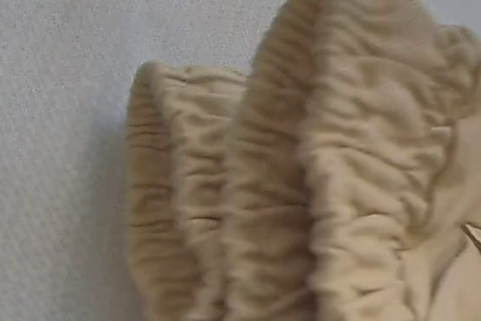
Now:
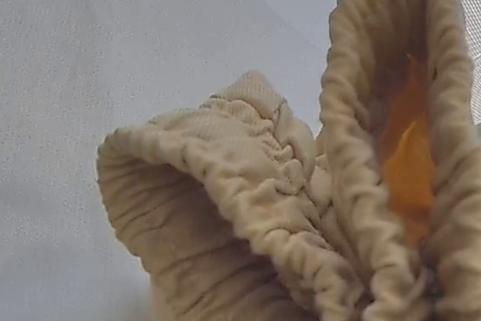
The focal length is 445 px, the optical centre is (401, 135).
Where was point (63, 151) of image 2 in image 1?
out of view
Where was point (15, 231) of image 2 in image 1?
out of view
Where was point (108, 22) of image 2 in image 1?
out of view
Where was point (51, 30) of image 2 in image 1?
out of view
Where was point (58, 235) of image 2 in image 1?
out of view
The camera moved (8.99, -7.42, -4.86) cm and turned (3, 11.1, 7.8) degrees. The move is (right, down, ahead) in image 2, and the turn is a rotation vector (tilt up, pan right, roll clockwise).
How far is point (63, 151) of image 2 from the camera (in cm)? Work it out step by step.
In image 1: out of view, so can't triangulate
Depth by eye ≈ 19.2 cm
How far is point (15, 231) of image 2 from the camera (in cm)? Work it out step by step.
In image 1: out of view, so can't triangulate
Depth by eye ≈ 15.3 cm
